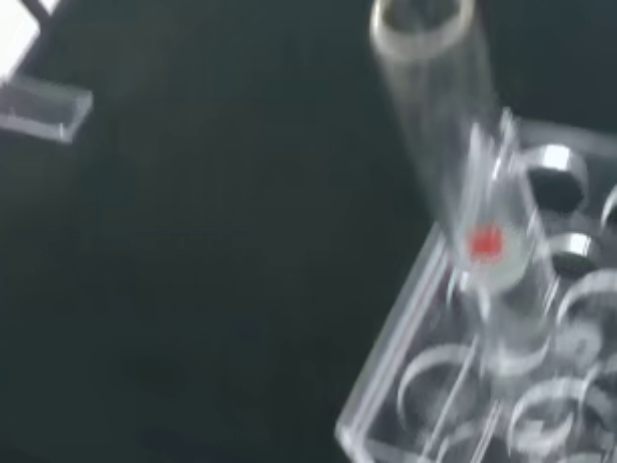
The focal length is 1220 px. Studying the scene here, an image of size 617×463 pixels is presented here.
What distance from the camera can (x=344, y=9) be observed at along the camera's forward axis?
41.3cm

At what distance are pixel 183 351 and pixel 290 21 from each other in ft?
0.411

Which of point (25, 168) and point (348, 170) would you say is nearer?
point (348, 170)

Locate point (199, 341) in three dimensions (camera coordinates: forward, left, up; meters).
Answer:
(0.358, 0.032, -0.032)

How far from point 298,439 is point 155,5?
18.5 centimetres

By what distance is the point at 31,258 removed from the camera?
0.395 meters

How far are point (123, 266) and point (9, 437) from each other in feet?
0.207

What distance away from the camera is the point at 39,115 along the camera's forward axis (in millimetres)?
430

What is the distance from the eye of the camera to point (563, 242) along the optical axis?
336 millimetres

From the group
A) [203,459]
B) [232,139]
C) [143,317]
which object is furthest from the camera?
[232,139]

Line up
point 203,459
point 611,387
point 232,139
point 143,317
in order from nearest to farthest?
point 611,387
point 203,459
point 143,317
point 232,139

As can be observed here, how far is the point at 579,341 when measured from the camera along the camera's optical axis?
1.032ft

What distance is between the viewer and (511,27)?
38.6 centimetres

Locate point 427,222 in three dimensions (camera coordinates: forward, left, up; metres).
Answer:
(0.356, -0.034, 0.003)

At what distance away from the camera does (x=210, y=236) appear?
0.378m

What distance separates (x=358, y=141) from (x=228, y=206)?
4.5 centimetres

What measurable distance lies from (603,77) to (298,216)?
3.86 inches

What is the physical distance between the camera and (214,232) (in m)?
0.379

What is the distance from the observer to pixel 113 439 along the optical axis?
1.143ft

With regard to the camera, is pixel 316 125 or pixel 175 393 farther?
pixel 316 125

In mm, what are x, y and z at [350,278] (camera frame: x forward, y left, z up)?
(354, -12, -14)

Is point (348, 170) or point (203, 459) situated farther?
point (348, 170)

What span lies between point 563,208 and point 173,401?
123 millimetres
